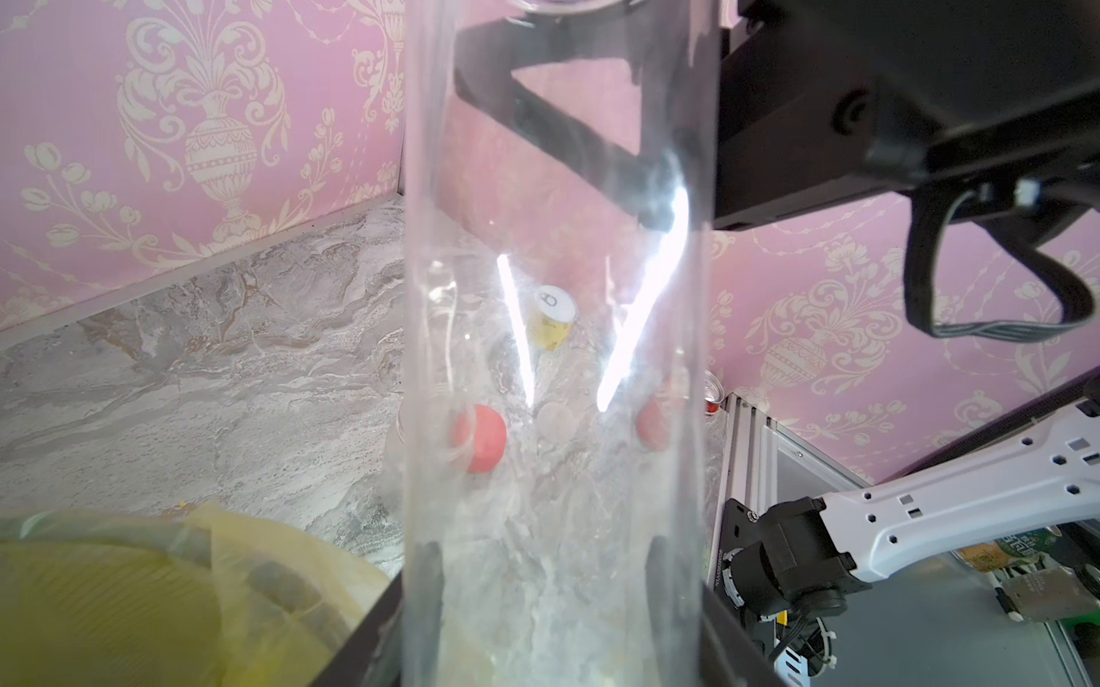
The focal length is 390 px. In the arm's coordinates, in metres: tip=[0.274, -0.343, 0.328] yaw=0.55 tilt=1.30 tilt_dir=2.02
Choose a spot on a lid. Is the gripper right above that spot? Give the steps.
Lid: at (556, 301)
Where the gripper would land: (546, 555)
Gap right in the image ≈ -0.019 m (measured parallel to the ground, though from here the point appears right of the landing spot)
Gap up in the image ≈ 0.019 m
Image right, in the arm's axes = (cos(yaw), sin(yaw)) = (cos(0.55), sin(0.55)) = (0.853, 0.523)
Image up, in the arm's axes = (-sin(yaw), cos(yaw)) = (-0.523, 0.853)
Move = gap right × image right + gap up × image up = -0.019 × (0.853, 0.523) + 0.019 × (-0.523, 0.853) = (-0.026, 0.006) m
Goal = tip + move = (0.274, -0.343) + (-0.026, 0.006) = (0.248, -0.337) m
Length of the move = √((-0.026)² + 0.006²) = 0.027 m
Lined up (within 0.02 m)? 0.027 ≥ 0.02, so no
